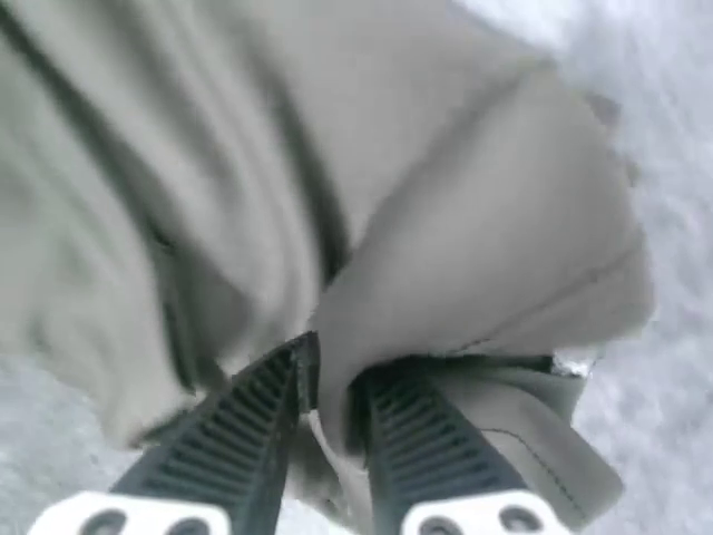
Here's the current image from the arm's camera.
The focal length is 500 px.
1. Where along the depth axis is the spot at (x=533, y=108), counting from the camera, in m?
about 0.122 m
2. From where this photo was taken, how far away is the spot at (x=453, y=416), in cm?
about 9.9 cm
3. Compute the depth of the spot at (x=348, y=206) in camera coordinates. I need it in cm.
about 13.6 cm
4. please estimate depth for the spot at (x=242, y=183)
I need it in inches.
about 5.3 in
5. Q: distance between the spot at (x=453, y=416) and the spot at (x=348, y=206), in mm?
about 63 mm
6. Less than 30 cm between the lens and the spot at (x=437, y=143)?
yes
